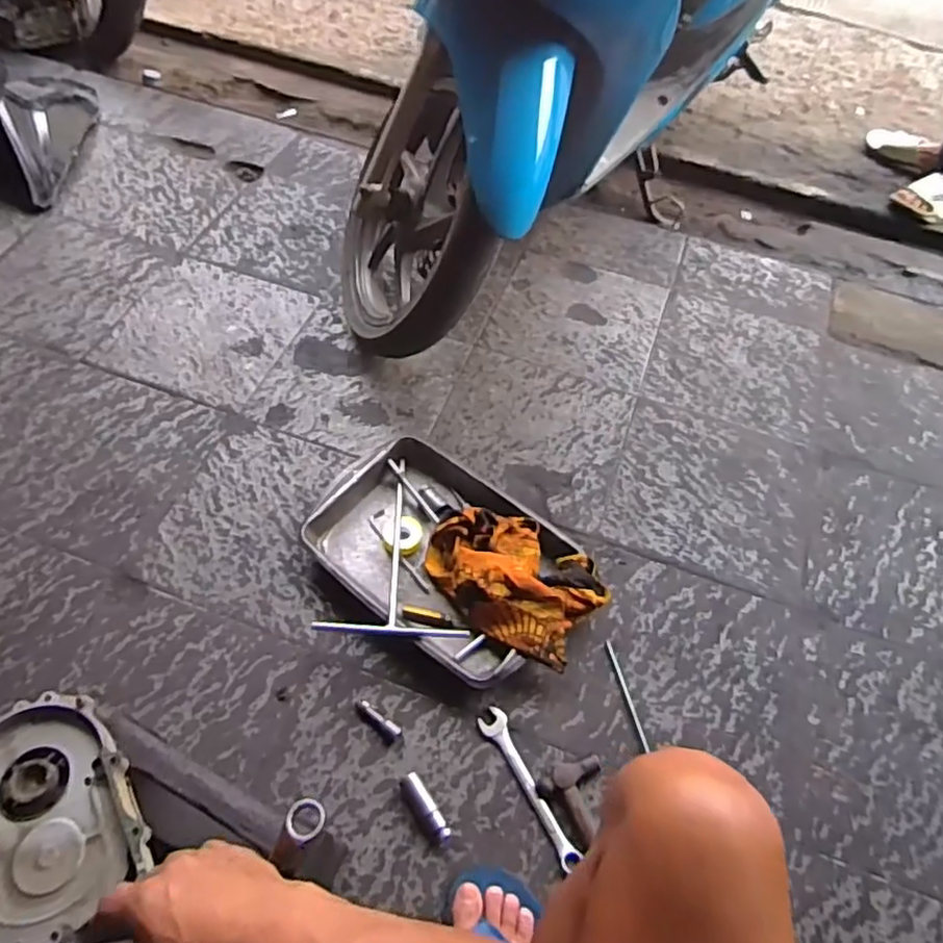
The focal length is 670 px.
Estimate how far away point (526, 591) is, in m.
0.87
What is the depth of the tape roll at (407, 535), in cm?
95.7
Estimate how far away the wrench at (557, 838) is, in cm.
79.3
